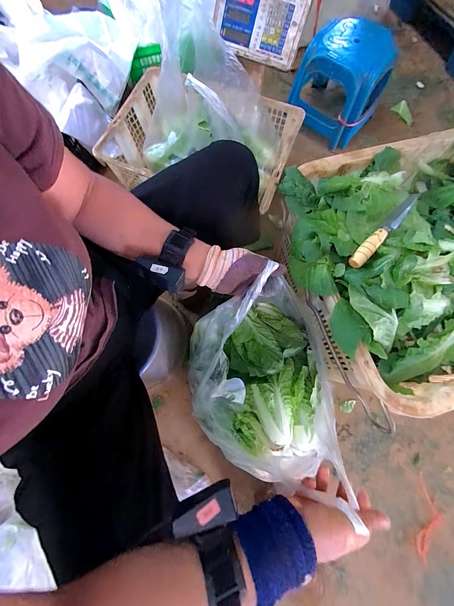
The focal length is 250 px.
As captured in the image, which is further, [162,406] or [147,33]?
[147,33]

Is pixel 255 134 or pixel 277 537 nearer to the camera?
pixel 277 537

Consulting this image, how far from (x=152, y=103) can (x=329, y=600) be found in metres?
1.354

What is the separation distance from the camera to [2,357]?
0.669ft

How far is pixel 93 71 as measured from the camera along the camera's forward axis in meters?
0.720

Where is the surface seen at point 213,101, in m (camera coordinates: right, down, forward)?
(-0.027, -0.424, 0.496)

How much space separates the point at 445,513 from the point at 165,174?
1.011 meters

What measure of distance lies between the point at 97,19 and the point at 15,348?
1.102m

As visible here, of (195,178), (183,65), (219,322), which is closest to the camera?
(195,178)

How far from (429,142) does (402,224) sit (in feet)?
0.909

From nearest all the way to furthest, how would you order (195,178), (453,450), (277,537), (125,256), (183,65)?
1. (277,537)
2. (125,256)
3. (195,178)
4. (183,65)
5. (453,450)

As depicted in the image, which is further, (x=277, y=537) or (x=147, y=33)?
(x=147, y=33)

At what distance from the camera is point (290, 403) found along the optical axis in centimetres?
55.7

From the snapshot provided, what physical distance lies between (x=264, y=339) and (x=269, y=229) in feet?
1.467

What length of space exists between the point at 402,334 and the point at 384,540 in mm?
553

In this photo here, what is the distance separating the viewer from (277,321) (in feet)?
2.137

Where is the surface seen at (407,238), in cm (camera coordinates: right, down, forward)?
(30.9, -11.3, 42.0)

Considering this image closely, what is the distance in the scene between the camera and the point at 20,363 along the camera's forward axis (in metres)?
0.212

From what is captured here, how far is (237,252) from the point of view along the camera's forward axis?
37.6cm

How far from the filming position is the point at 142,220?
1.157 ft

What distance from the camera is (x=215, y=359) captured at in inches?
19.93

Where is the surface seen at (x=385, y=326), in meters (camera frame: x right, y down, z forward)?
(0.247, 0.033, 0.395)

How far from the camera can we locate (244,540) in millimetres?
280
